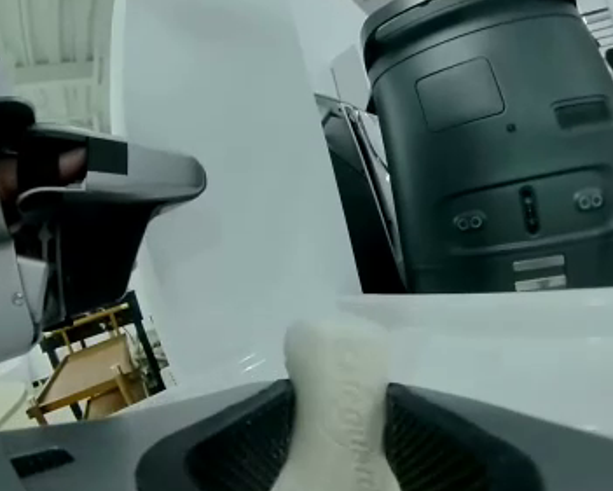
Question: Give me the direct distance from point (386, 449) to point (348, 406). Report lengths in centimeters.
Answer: 2.6 centimeters

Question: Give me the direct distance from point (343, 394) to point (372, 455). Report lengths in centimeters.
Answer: 3.0 centimeters

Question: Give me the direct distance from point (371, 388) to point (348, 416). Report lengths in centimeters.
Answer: 1.4 centimeters

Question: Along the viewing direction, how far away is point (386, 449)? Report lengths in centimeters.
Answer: 8.7 centimeters or so.

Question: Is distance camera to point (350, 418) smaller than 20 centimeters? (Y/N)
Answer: Y

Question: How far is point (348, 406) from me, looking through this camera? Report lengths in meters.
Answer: Around 0.091 meters.

